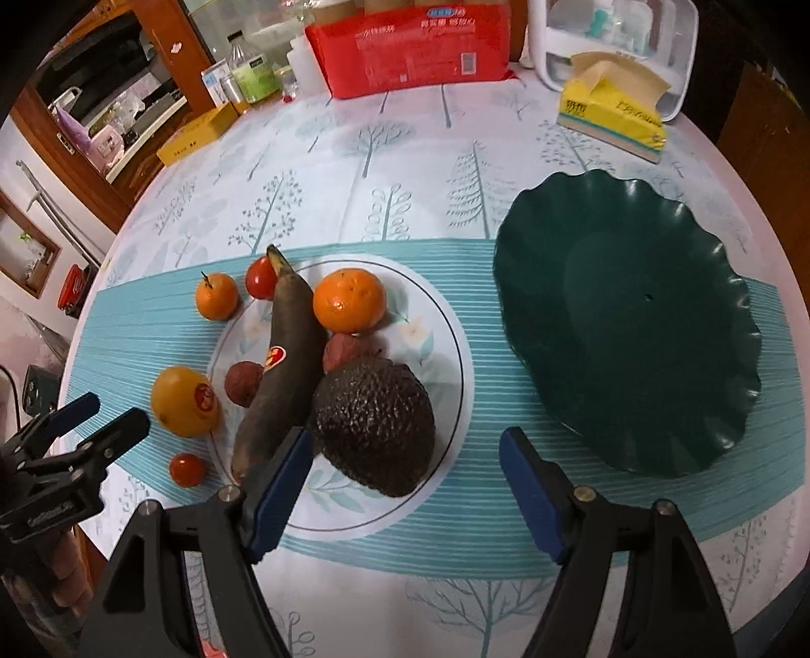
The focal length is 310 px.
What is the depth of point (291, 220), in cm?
26.1
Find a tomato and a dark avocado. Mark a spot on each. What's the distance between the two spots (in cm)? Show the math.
Tomato: pixel (187, 469), depth: about 16.6 cm
Dark avocado: pixel (372, 423), depth: about 12.9 cm
Difference in the image plane: about 15.0 cm
Depth difference = 16.6 - 12.9 = 3.7 cm
Distance = sqrt(difference in the image plane^2 + depth difference^2) = sqrt(15.0^2 + 3.7^2) = 15.4 cm
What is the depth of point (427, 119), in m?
0.299
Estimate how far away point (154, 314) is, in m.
0.257
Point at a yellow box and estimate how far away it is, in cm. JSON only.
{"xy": [206, 129], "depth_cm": 38.9}
